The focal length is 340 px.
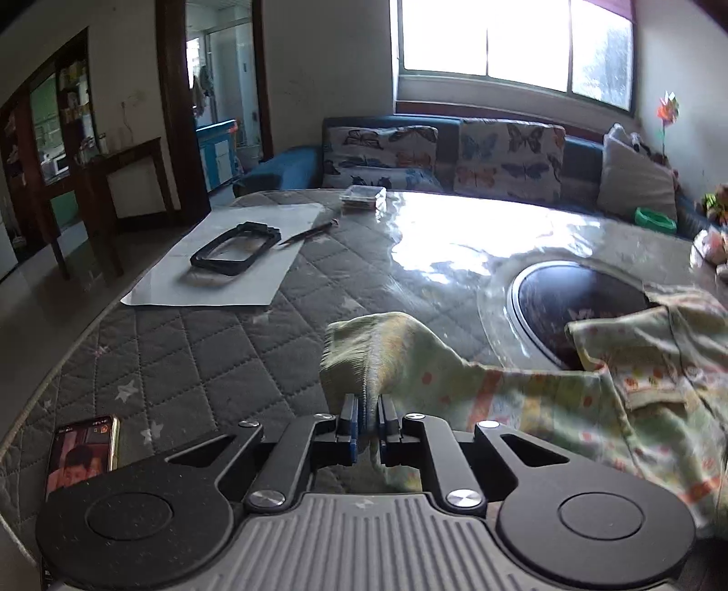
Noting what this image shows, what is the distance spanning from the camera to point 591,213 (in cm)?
142.8

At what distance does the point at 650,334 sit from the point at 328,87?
2.019 meters

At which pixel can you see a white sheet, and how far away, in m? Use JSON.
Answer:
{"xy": [247, 289], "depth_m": 0.346}

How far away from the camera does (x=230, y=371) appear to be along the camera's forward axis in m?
0.256

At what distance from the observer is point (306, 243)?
428mm

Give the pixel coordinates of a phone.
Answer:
(82,455)

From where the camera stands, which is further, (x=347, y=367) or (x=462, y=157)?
(x=462, y=157)

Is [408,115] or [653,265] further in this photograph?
[408,115]

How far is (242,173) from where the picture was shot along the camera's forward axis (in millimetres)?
3349

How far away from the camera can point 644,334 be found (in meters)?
0.248

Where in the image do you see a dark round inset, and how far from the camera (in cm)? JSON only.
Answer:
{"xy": [578, 305], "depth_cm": 31.8}

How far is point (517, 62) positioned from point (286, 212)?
2582mm

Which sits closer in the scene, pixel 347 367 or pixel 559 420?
pixel 347 367

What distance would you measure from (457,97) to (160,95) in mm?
2137

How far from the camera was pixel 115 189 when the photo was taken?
83.33 inches

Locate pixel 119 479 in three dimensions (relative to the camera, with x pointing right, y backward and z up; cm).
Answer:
(-5.6, -5.5, -3.6)

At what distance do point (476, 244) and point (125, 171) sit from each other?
2.839 meters

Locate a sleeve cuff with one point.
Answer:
[373,346]

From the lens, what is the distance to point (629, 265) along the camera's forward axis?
38.9 centimetres

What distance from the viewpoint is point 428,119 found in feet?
5.300

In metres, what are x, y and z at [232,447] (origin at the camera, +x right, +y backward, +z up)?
(-0.035, -0.079, -0.033)
